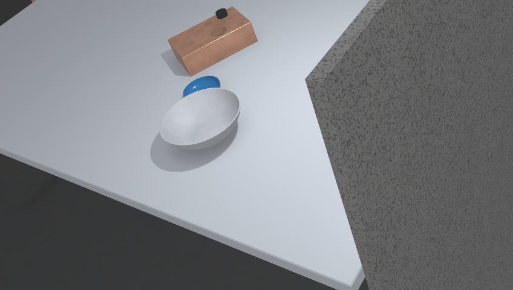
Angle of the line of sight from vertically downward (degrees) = 51 deg
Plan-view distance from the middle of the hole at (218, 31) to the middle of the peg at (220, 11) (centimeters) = 8 cm
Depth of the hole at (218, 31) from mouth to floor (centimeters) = 2 cm
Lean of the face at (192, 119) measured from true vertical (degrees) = 52 deg
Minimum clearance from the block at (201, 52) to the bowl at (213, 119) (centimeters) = 16 cm
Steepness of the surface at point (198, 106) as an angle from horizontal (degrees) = 51 deg
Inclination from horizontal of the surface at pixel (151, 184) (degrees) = 0 deg
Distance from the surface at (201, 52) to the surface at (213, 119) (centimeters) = 24 cm
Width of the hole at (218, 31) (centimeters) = 4 cm
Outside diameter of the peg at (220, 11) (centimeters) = 3 cm
